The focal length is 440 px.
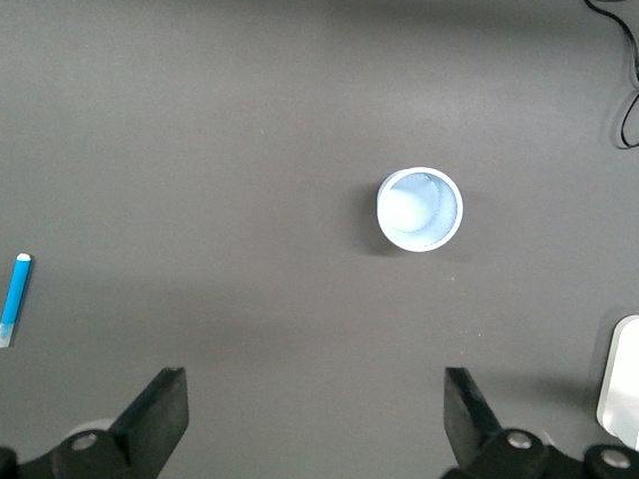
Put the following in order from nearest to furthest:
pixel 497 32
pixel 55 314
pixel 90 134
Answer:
pixel 497 32
pixel 90 134
pixel 55 314

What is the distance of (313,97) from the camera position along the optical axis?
1.774ft

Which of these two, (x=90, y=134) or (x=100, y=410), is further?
(x=100, y=410)

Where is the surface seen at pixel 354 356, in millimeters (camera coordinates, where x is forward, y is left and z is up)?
(593, -48, -158)

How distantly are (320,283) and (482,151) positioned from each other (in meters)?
0.266

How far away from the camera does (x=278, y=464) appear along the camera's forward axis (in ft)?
2.051

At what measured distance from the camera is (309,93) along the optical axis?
1.772ft

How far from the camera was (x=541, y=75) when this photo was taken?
0.520 metres

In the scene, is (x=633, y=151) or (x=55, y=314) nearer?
(x=633, y=151)

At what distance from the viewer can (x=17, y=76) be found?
556mm

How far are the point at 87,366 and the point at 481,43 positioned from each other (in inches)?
26.26

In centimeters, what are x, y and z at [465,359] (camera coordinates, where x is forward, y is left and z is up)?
(58.5, -19.7, -16.1)

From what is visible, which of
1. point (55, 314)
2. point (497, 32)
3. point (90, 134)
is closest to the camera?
point (497, 32)

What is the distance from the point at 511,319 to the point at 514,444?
517 millimetres

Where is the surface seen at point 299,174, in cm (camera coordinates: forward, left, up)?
(55.7, 2.5, 8.3)

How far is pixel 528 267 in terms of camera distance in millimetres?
560

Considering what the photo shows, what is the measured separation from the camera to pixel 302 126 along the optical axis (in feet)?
1.796

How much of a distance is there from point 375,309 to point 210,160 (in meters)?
0.287

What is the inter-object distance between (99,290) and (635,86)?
73.3 centimetres

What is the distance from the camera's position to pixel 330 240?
0.569 m

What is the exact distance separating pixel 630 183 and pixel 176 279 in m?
0.598

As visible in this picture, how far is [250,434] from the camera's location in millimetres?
620
